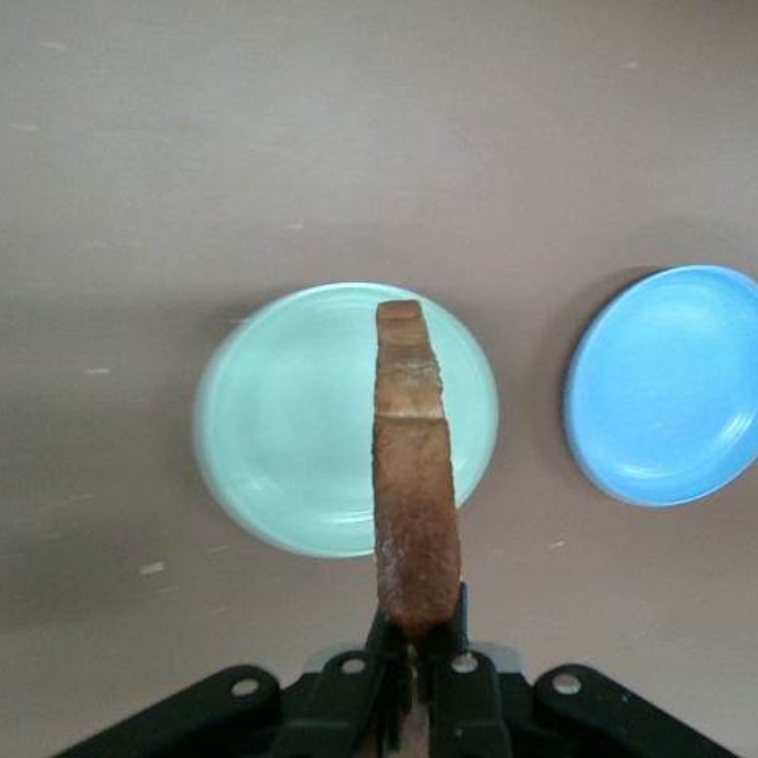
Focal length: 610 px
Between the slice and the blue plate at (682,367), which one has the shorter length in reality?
the slice
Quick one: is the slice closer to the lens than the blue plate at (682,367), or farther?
closer
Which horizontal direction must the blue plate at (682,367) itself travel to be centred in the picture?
left
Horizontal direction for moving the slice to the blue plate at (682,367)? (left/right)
right
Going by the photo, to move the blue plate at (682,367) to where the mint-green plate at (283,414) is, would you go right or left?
left
